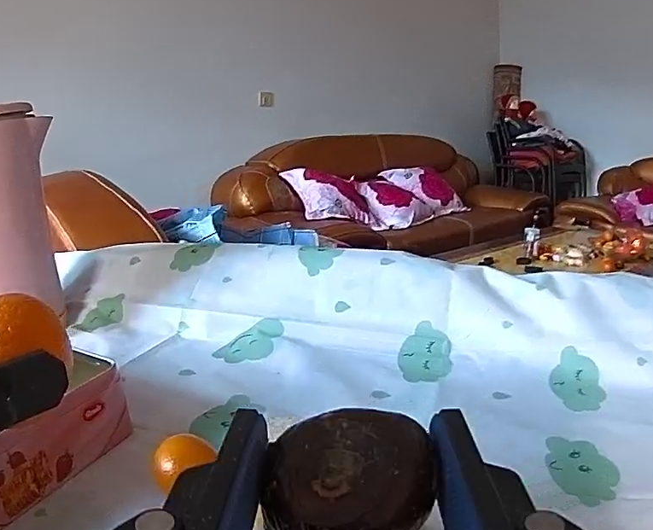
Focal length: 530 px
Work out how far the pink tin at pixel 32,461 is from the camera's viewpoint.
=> About 235 mm.
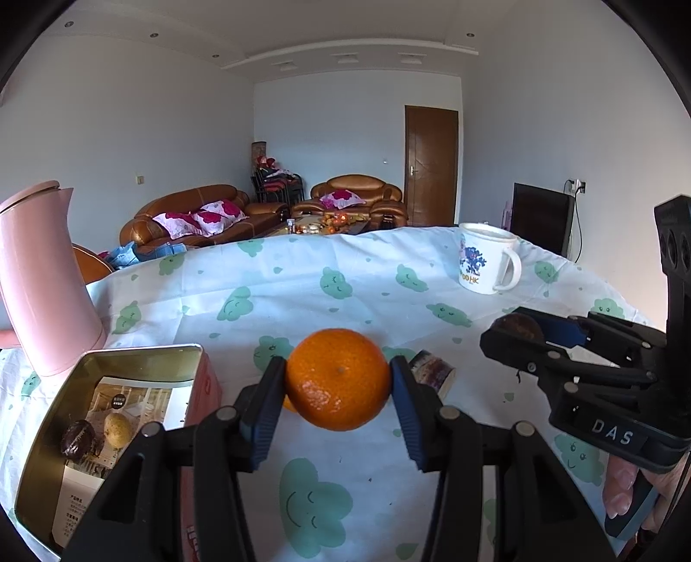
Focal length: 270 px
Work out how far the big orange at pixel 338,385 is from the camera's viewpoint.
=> About 98 mm.
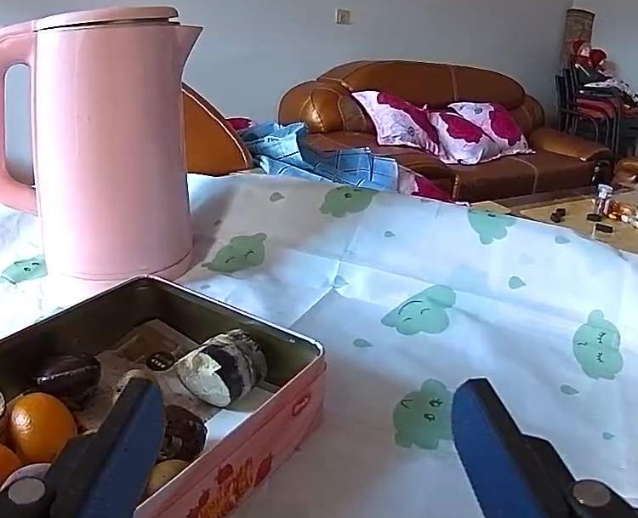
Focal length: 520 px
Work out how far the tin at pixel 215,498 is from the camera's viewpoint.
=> About 207 mm.
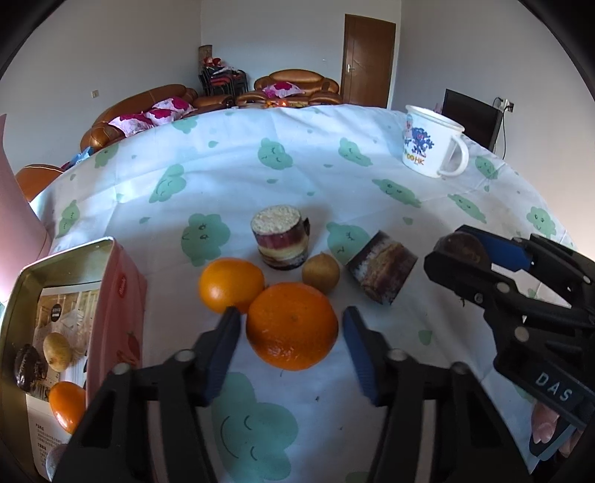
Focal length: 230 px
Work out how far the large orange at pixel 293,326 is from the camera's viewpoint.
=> About 99 mm.
